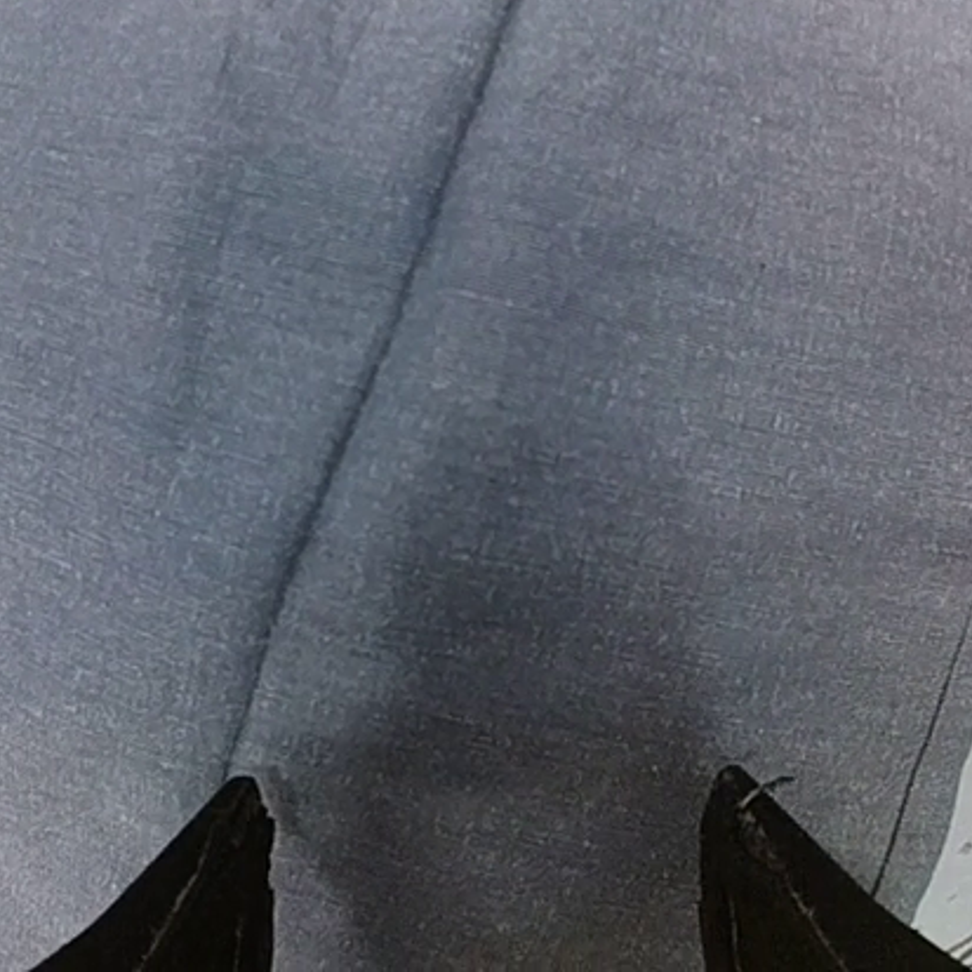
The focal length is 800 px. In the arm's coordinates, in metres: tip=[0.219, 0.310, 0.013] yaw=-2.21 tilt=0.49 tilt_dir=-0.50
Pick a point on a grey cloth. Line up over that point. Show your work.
Grey cloth: pixel (389, 330)
Going straight down, the gripper lands at: (488, 796)
Gap right in the picture ≈ -0.012 m
Gap up in the picture ≈ 0.062 m
Picture right, in the arm's axes = (cos(yaw), sin(yaw)) = (cos(-2.21), sin(-2.21)) = (-0.597, -0.803)
Picture up, in the arm's axes = (-sin(yaw), cos(yaw)) = (0.803, -0.597)
Move = gap right × picture right + gap up × picture up = -0.012 × (-0.597, -0.803) + 0.062 × (0.803, -0.597) = (0.057, -0.027) m
New position = tip + move = (0.219, 0.310) + (0.057, -0.027) = (0.276, 0.283) m
Length of the move = √(0.057² + (-0.027)²) = 0.063 m
Lined up to begin with (within 0.02 m)? 0.063 ≥ 0.02, so no
